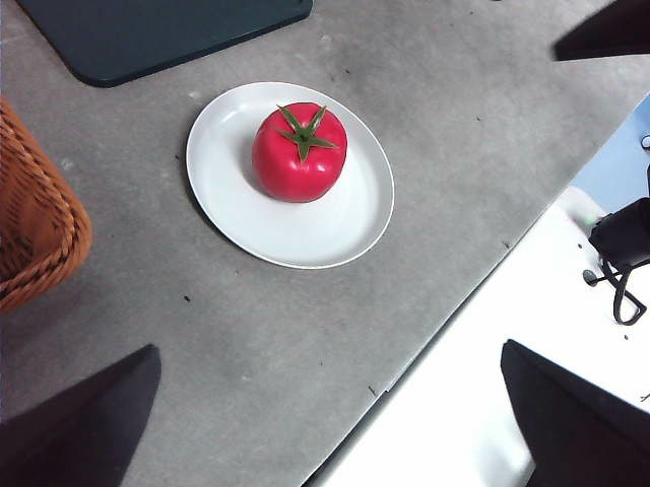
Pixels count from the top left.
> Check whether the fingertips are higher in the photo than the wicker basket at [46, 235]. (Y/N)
N.
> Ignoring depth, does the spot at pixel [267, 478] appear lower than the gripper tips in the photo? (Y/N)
Y.
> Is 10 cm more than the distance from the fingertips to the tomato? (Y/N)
N.
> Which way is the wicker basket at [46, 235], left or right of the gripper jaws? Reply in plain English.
The lateral correction needed for the wicker basket is to the left.
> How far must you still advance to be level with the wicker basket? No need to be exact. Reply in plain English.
The axial distance from the jaws to the wicker basket is 16 cm.
